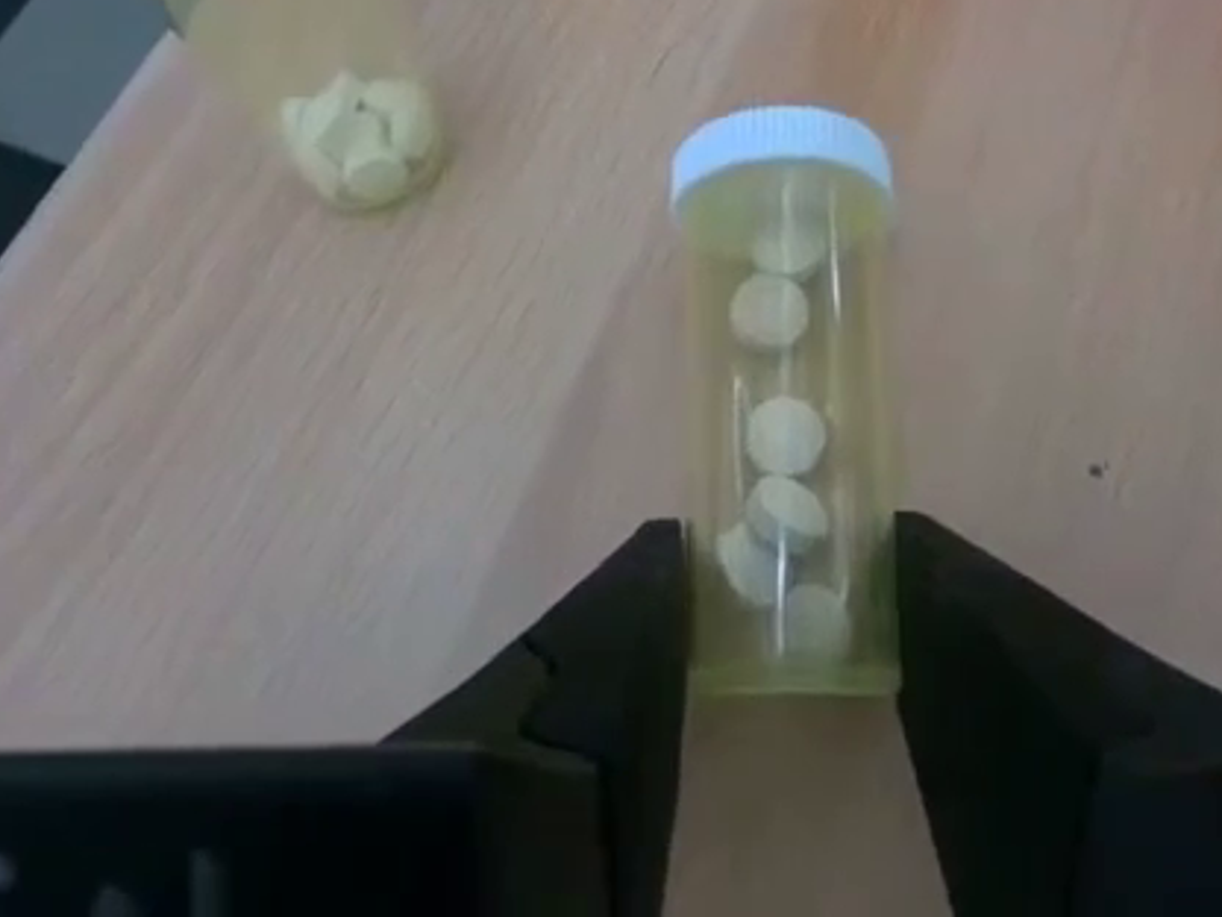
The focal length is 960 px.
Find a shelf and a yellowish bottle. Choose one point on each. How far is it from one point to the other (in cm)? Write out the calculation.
Shelf: pixel (1152, 389), depth ≈ 11.6 cm
Yellowish bottle: pixel (776, 418), depth ≈ 11.2 cm
Offset in the image plane ≈ 4.7 cm
Depth offset = 11.6 - 11.2 = 0.4 cm
Straight-line distance = sqrt(offset in the image plane^2 + depth offset^2) = sqrt(4.7^2 + 0.4^2) = 4.7 cm
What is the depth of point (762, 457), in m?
0.111
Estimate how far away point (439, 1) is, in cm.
14.7
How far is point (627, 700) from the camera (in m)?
0.065
